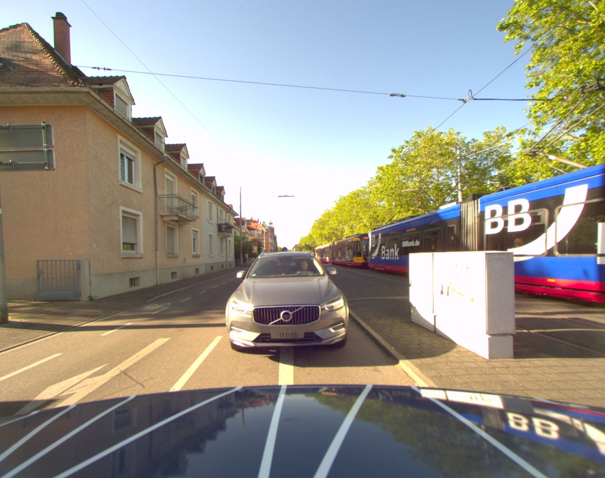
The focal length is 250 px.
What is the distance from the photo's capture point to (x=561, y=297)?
663 centimetres

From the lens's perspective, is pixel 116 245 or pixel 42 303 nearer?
pixel 42 303

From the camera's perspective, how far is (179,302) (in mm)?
9367

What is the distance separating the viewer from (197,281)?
53.3ft

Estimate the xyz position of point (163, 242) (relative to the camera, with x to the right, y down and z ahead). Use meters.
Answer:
(-8.28, 0.21, 14.38)

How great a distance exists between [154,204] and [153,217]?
30.5 inches

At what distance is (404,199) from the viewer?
3306cm

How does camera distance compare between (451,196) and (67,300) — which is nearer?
(67,300)

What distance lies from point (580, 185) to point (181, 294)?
13.8 meters

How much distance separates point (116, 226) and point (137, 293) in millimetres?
3180

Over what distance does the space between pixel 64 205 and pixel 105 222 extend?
1.33 m

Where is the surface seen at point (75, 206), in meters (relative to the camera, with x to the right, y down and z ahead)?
(-8.31, -1.18, 8.70)

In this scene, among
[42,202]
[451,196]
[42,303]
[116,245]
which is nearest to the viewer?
[42,303]

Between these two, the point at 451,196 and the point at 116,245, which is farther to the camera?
the point at 451,196

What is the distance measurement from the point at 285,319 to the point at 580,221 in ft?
24.6

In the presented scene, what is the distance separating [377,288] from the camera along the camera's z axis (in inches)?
452

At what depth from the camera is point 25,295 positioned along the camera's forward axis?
8.35m

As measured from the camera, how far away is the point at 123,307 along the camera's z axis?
8387 millimetres

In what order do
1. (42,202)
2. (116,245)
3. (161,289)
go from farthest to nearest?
1. (161,289)
2. (116,245)
3. (42,202)

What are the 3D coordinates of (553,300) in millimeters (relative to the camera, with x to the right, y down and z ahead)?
(6354, 1608, 6840)

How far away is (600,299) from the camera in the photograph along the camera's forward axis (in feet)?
19.9

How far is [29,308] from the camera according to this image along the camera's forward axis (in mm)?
7628

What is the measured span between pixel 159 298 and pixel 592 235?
1326cm
